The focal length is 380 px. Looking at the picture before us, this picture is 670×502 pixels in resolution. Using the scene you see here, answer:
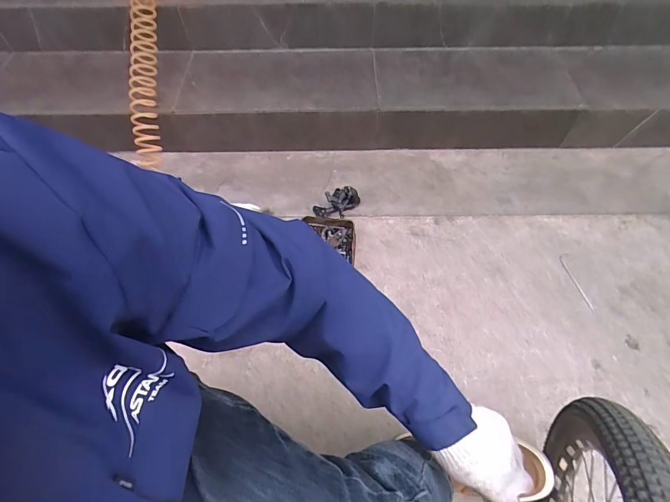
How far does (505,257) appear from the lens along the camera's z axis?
0.99m

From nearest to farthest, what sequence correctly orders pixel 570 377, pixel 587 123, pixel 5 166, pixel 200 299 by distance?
pixel 5 166 < pixel 200 299 < pixel 570 377 < pixel 587 123

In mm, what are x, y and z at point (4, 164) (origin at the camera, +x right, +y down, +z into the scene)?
(-148, -39, 170)

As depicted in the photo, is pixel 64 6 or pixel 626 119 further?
pixel 64 6

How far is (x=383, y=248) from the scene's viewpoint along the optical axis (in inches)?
39.63

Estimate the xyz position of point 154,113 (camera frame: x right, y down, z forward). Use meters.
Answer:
(-0.533, -0.407, 1.115)

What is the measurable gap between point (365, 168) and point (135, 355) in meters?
1.03

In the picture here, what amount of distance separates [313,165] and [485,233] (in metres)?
0.56

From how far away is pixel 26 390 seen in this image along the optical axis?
172mm

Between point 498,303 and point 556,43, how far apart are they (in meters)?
0.81

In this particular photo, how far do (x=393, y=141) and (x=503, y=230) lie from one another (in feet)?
1.37

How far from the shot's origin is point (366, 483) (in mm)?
349

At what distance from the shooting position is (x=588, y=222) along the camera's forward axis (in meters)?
1.01

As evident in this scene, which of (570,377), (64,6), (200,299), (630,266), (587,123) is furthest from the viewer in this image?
(64,6)

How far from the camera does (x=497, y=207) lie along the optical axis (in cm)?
105.3

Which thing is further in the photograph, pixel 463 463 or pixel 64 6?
pixel 64 6

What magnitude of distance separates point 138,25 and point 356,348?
124.2 centimetres

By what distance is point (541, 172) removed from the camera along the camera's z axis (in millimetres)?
1100

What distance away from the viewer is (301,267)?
1.193 feet

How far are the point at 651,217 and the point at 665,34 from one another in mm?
543

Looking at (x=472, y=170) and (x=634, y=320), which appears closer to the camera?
(x=634, y=320)

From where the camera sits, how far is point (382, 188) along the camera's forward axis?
3.696 ft

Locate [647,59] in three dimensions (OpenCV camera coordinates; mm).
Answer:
(857, -524, 1036)
